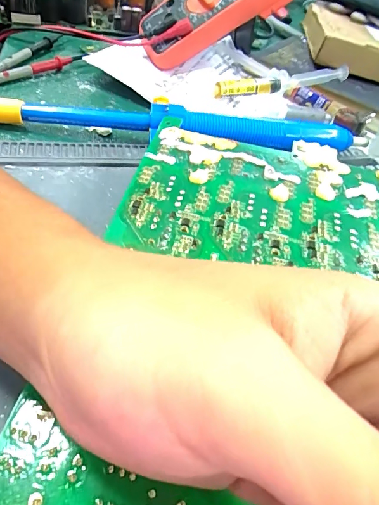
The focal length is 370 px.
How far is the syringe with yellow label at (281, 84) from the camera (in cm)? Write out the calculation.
Endpoints: (214, 90), (348, 75)
Actual size: about 14.6 cm
Size in the image = sqrt((348 - 214)^2 + (90 - 75)^2) = 135 px
Distance from the camera = focal length * actual size / size in the image = 370 * 14.6 / 135 = 40.0 cm
